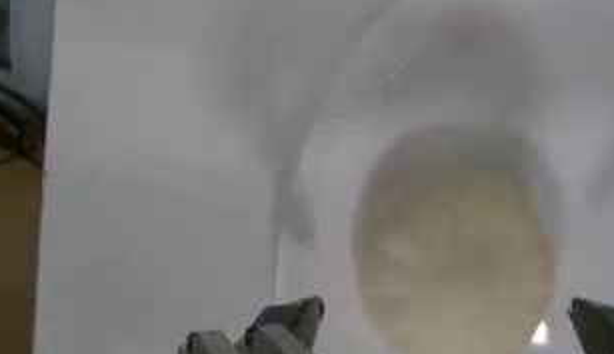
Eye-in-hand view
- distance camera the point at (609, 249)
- From the viewpoint of this photo, the point at (609, 249) is 26.9 centimeters away.
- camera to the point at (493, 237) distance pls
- Relative to the camera, the point at (493, 237) sits at a depth of 27.2 centimeters.
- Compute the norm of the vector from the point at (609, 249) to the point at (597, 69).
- In the real scene, the point at (609, 249) and the point at (597, 69) are separated by 7.9 centimeters, point to point.
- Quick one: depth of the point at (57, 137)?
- Along the camera's viewing axis, the point at (57, 137) is 30.5 centimeters out.
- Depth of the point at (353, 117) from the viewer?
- The estimated depth of the point at (353, 117) from the camera is 26.8 centimeters.
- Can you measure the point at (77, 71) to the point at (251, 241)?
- As the crow flies, the point at (77, 71) to the point at (251, 241) is 10.6 centimeters.
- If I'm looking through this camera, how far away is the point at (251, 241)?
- The point at (251, 241) has a depth from the camera of 29.4 centimeters.
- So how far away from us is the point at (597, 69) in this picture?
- From the lens, the point at (597, 69) is about 26.4 centimeters away.
